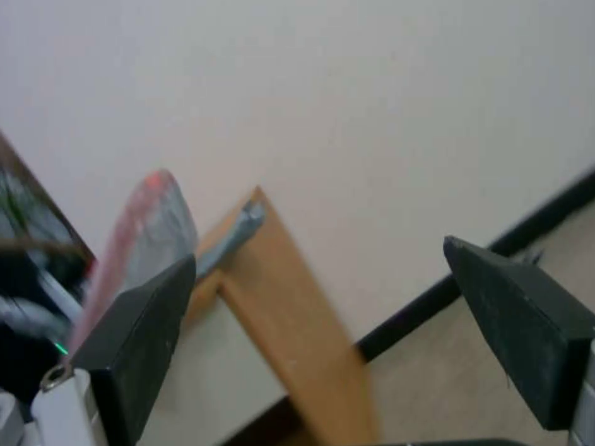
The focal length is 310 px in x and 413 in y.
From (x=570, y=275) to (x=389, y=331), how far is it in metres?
0.381

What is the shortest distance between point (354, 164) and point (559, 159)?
0.451 meters

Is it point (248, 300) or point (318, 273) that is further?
point (318, 273)

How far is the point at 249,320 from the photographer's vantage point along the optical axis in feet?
1.320

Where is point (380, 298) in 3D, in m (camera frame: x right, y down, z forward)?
(0.209, 0.143, 0.781)

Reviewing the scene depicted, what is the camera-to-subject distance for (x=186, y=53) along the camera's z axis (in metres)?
0.627

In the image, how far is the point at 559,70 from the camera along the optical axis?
622 mm

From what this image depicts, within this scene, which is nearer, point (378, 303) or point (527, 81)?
point (527, 81)

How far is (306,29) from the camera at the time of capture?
609mm

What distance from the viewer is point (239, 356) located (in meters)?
0.417

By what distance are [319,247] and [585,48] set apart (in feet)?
2.019

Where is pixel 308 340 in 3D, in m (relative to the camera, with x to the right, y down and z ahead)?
(0.019, 0.153, 0.534)

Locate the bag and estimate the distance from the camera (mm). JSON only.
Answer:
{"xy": [152, 229], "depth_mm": 390}

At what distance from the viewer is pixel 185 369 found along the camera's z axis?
42.3 centimetres

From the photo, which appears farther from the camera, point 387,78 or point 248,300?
point 387,78

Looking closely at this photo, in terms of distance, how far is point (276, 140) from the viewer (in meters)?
0.672

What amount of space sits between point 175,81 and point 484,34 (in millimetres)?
631

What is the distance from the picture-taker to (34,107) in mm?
668
